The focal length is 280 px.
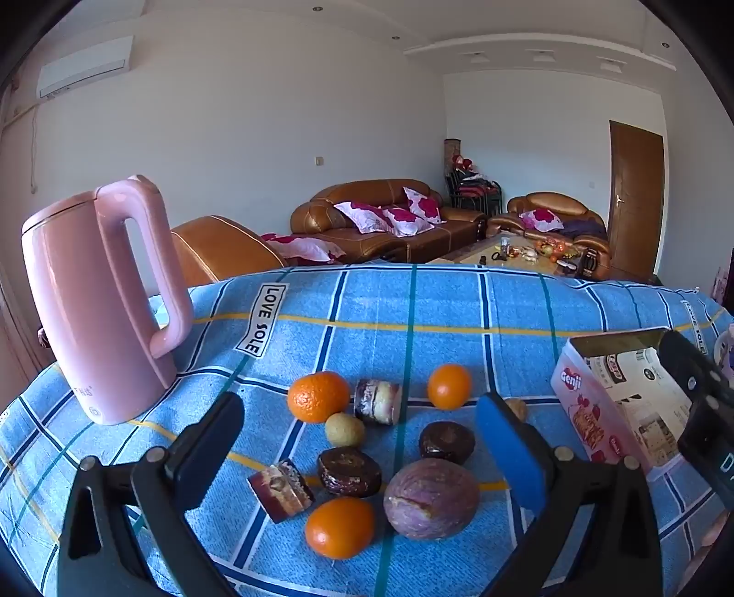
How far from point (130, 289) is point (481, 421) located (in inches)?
11.26

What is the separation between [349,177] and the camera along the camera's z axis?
8.915 feet

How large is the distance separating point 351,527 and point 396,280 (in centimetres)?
24.8

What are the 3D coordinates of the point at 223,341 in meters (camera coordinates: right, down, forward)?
(-0.151, 0.031, 0.287)

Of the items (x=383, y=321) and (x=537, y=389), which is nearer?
(x=537, y=389)

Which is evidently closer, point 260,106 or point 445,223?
point 260,106

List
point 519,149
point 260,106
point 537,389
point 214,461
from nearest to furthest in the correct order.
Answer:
point 214,461, point 537,389, point 260,106, point 519,149

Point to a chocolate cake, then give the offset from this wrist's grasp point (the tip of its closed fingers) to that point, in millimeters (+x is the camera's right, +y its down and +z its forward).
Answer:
[350,471], offset (-4, 55, 12)

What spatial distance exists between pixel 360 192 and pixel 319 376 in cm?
266.5

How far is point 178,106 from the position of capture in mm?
1328

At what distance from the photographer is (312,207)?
2.303 metres

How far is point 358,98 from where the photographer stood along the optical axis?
7.995ft

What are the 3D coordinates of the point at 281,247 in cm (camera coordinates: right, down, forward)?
(-37.7, -32.4, 131.1)

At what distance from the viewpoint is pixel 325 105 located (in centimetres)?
221.5

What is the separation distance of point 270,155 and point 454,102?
3.308 meters

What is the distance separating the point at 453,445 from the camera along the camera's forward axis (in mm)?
158

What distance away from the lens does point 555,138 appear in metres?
2.617

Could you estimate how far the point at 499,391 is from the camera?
8.57 inches
